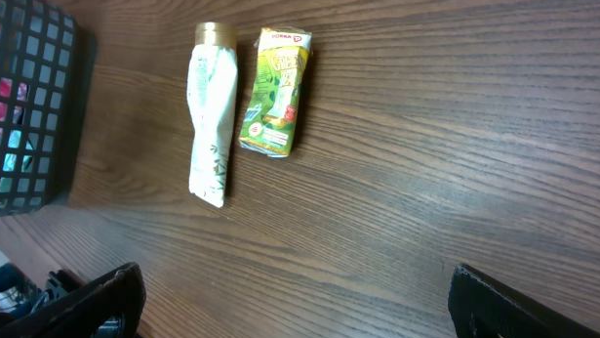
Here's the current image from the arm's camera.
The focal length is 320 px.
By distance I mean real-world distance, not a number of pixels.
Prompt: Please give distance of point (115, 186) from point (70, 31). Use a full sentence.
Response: The actual distance between point (115, 186) and point (70, 31) is close to 27.3 centimeters.

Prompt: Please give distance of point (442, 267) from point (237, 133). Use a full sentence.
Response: The actual distance between point (442, 267) and point (237, 133) is close to 27.0 centimeters.

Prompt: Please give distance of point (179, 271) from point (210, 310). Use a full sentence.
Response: The actual distance between point (179, 271) and point (210, 310) is close to 7.1 centimeters.

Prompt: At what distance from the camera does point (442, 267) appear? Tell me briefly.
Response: Along the camera's viewing axis, point (442, 267) is 27.9 centimeters out.

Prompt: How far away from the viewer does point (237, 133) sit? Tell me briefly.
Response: The picture puts point (237, 133) at a depth of 39.8 centimeters.

